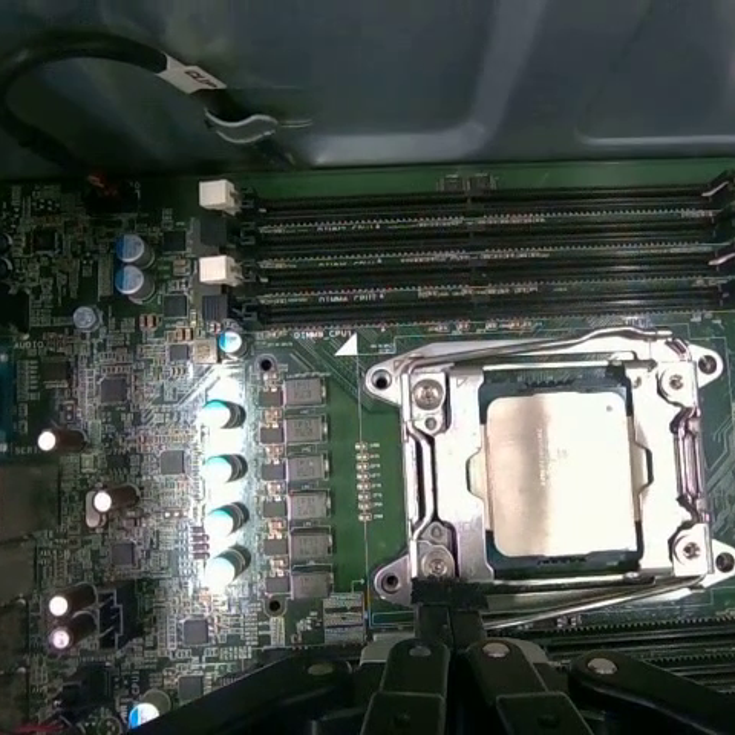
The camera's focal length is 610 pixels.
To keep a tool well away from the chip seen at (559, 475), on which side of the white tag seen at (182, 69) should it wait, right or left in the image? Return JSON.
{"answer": "left"}
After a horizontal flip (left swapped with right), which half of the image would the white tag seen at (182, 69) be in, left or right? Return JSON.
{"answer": "right"}
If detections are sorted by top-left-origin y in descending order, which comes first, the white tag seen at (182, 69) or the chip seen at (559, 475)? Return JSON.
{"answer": "the chip"}
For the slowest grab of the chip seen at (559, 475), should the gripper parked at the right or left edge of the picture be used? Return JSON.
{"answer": "left"}
